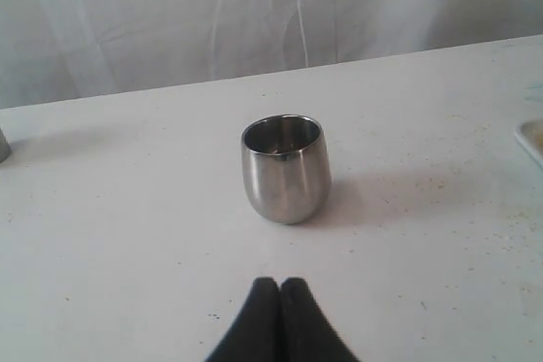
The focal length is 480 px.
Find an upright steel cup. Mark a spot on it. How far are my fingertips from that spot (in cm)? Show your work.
Where the fingertips would meet: pixel (279, 312), depth ≈ 12.0 cm
Upright steel cup: pixel (286, 168), depth ≈ 36.1 cm
Forward = object depth - fingertip depth = 36.1 - 12.0 = 24.1 cm
Right of the fingertips ≈ 0.9 cm
Down from the fingertips ≈ -4.5 cm
Straight-line distance = √(forward² + right² + down²) = √(24.1² + 0.9² + (-4.5)²) = 24.5 cm
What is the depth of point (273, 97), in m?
0.635
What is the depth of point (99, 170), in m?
0.523
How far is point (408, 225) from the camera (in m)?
0.382
